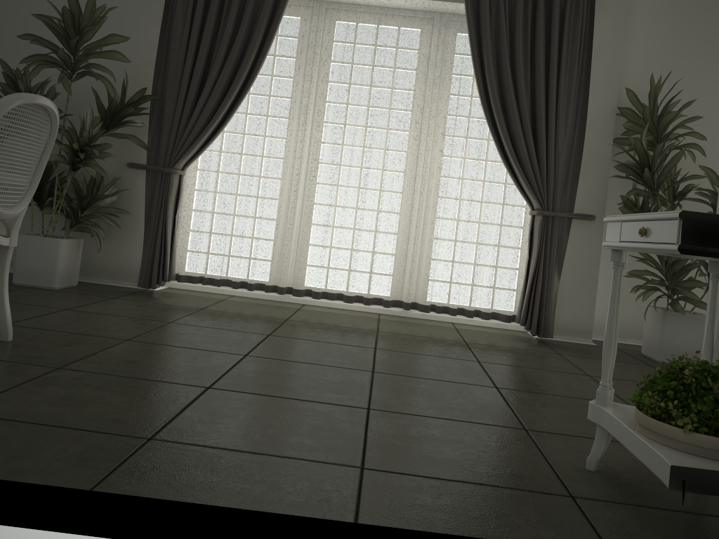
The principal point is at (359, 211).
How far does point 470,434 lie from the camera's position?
2.17 metres

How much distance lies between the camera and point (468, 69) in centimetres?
477

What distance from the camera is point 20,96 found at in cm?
242

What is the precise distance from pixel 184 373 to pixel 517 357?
210 centimetres

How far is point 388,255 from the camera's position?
15.6 ft

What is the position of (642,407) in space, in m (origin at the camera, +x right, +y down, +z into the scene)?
(0.77, 0.53, 1.68)

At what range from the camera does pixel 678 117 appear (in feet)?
15.5

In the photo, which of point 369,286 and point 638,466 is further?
point 369,286

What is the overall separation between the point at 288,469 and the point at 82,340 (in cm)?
165

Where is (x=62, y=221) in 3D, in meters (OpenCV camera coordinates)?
(-2.35, 0.08, 4.92)

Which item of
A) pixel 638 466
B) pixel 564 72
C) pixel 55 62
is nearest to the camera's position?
pixel 638 466

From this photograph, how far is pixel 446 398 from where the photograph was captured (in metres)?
2.61

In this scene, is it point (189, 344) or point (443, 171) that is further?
point (443, 171)

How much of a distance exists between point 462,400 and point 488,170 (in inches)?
95.8

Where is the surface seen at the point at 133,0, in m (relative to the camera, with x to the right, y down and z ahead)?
(-1.80, -1.68, 4.95)

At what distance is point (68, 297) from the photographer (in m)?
4.03

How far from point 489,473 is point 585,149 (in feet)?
11.3

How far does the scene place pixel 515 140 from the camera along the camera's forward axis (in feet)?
14.8

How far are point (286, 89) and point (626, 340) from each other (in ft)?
11.0

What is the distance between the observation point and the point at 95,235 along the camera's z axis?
4611mm

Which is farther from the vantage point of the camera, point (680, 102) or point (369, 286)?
point (680, 102)

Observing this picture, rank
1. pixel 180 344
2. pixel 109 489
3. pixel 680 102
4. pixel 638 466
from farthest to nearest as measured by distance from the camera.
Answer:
pixel 680 102 > pixel 180 344 > pixel 638 466 > pixel 109 489

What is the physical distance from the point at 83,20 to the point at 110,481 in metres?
3.58
